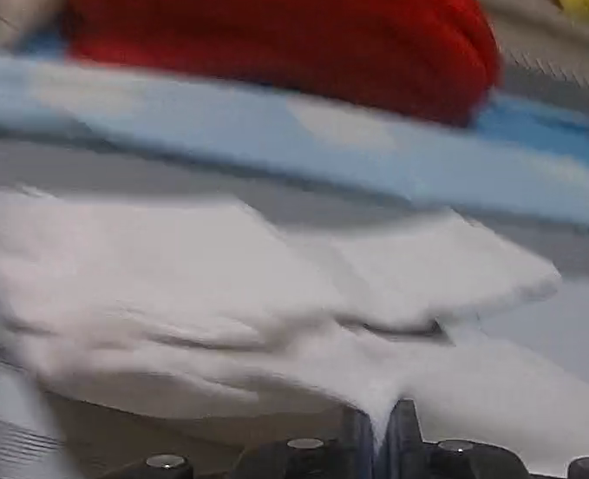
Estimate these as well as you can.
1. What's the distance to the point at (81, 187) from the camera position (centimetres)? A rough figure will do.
The point at (81, 187) sits 57 centimetres from the camera.
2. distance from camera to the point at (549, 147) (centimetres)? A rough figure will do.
The camera sees the point at (549, 147) at a depth of 98 centimetres.
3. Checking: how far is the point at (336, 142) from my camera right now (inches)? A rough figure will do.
The estimated depth of the point at (336, 142) from the camera is 29 inches.
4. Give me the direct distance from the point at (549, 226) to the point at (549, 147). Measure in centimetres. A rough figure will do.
The Euclidean distance from the point at (549, 226) to the point at (549, 147) measures 29 centimetres.
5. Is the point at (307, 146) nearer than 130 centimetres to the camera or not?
yes
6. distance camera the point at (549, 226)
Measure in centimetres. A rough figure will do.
The point at (549, 226) has a depth from the camera of 74 centimetres.
